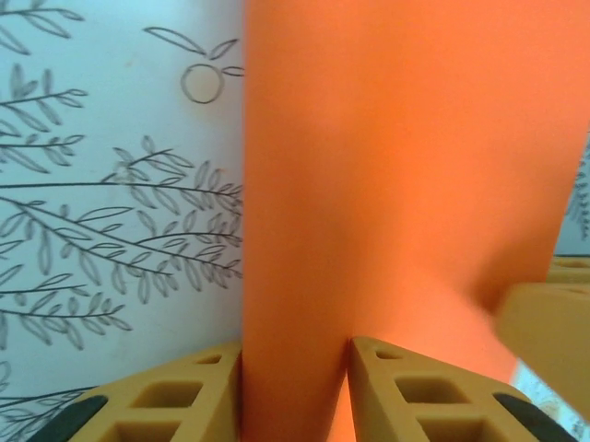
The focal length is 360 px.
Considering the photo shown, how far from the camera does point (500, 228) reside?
0.340 feet

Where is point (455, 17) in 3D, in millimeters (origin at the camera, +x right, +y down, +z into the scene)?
(37, -46, 81)

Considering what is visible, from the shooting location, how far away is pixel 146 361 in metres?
0.084

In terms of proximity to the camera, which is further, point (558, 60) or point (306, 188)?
point (558, 60)

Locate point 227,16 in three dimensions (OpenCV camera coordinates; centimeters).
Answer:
(-1.3, -4.3, 7.5)

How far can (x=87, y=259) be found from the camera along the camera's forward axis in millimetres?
73

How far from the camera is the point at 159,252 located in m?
0.080

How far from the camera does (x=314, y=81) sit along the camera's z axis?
0.063 m

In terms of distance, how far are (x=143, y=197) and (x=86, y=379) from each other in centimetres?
4.2

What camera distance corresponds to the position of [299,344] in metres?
0.076

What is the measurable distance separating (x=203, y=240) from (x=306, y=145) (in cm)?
3.5

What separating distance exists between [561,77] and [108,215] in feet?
0.373

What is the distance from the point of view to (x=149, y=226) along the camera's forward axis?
0.078 metres

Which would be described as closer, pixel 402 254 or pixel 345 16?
pixel 345 16

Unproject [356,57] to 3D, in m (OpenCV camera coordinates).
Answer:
(0.012, -0.030, 0.066)

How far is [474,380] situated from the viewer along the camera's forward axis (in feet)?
0.221

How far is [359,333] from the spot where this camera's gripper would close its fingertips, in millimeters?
17

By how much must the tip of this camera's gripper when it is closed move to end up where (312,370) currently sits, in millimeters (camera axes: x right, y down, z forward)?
(3, -3, -15)

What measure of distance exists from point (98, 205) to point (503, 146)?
9.9 cm

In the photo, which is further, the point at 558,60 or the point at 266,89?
the point at 558,60

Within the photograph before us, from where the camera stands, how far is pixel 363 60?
68 millimetres

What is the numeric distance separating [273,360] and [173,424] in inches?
0.93

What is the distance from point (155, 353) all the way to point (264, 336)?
0.096 feet

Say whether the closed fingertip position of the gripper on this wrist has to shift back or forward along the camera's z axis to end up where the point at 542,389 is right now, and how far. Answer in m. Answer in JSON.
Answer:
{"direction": "forward", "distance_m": 0.092}

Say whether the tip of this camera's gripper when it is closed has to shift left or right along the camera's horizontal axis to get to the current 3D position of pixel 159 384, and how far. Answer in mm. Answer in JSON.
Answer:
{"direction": "left", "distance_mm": 28}
